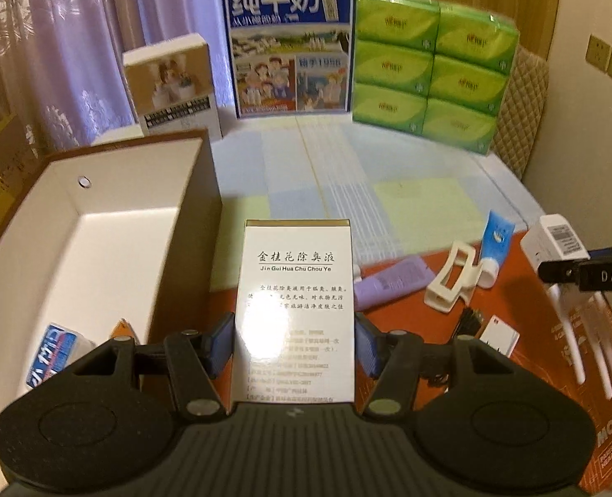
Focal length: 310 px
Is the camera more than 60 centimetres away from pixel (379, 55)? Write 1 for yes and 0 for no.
0

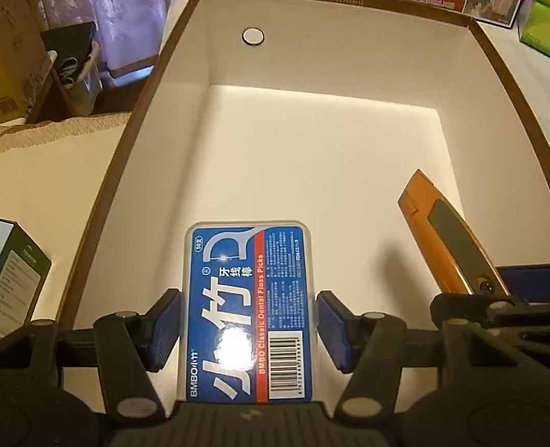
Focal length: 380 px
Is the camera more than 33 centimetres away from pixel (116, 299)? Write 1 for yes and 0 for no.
0

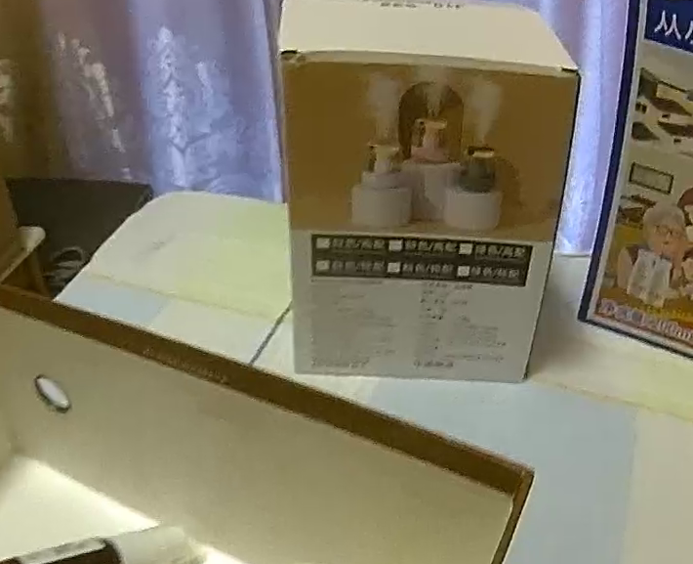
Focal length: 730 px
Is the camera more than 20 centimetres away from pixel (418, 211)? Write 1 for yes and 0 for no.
1

